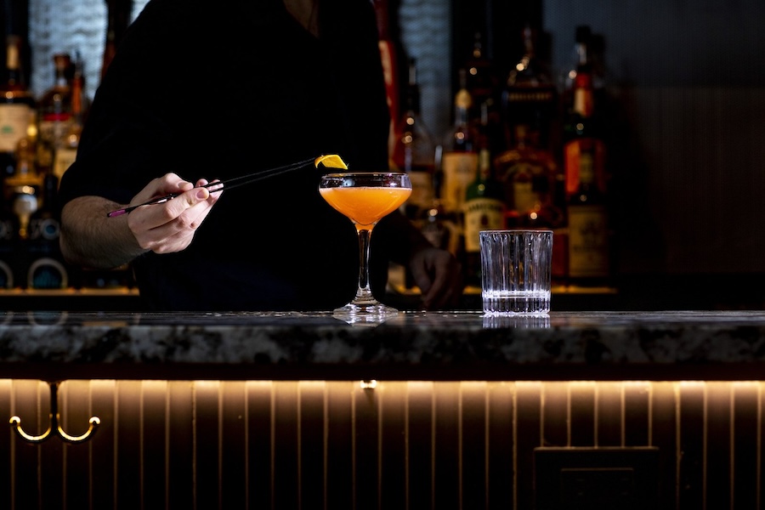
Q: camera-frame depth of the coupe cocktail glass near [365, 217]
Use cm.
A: 145.2 cm.
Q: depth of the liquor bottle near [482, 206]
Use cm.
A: 222.3 cm.
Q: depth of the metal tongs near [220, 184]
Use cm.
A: 130.8 cm.
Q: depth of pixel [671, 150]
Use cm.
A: 245.9 cm.
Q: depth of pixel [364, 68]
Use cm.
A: 185.1 cm.
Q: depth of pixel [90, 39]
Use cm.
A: 251.1 cm.
